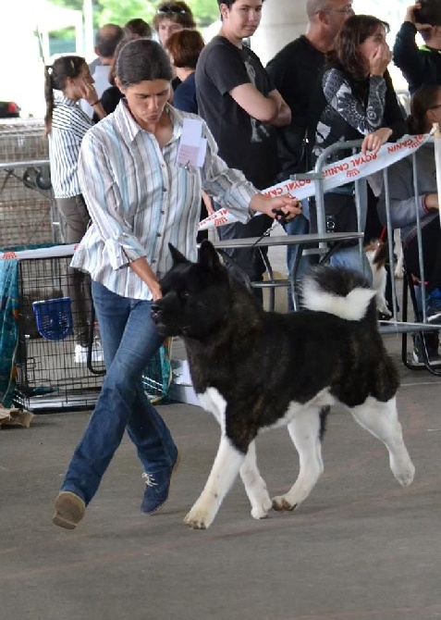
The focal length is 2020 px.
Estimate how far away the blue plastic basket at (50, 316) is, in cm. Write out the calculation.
Opposite edges: (53, 298), (53, 340)
Actual span: about 26.3 cm
Apparent span = 340 - 298 = 42 px
Distance = focal length * actual span / apparent span = 2020 * 26.3 / 42 = 1264.9 cm
